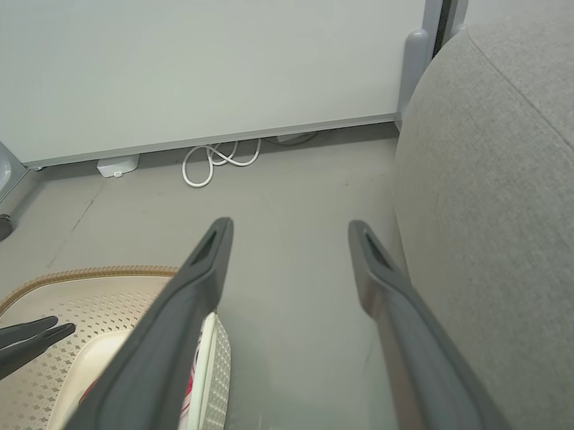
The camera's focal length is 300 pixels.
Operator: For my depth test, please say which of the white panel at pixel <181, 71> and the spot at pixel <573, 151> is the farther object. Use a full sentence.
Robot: Measured from the camera, the farther of the white panel at pixel <181, 71> and the spot at pixel <573, 151> is the white panel at pixel <181, 71>.
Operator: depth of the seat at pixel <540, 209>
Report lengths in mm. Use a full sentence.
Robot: Measured from the camera, the seat at pixel <540, 209> is 143 mm away.
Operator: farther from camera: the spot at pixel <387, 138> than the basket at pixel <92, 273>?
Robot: Yes
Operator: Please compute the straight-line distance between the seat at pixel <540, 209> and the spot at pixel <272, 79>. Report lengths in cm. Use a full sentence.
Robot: In the real scene, the seat at pixel <540, 209> and the spot at pixel <272, 79> are separated by 52.6 cm, point to point.
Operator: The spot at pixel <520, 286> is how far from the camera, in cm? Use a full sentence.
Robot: The z-distance from the camera to the spot at pixel <520, 286> is 14.5 cm.
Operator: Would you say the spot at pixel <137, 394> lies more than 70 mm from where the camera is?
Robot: No
